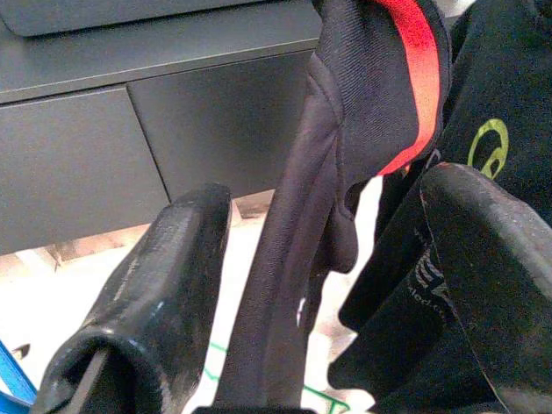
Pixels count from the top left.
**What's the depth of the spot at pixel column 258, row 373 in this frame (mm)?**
100 mm

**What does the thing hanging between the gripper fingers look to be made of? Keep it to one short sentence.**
It looks like dark woven fabric with stitched seams.

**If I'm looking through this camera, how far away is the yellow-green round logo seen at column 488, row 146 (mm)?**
269 mm

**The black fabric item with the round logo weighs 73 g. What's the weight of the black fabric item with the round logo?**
73 g

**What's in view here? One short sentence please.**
Two black gripper fingers, a dark fabric item with a red-orange stripe, another black fabric item with a logo, grey cabinet panels, and something blue at the left edge.

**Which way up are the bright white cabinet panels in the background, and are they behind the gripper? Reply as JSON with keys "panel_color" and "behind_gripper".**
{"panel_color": "dark grey, not white", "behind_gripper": true}

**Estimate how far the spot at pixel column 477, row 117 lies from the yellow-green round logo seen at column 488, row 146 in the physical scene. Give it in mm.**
25 mm

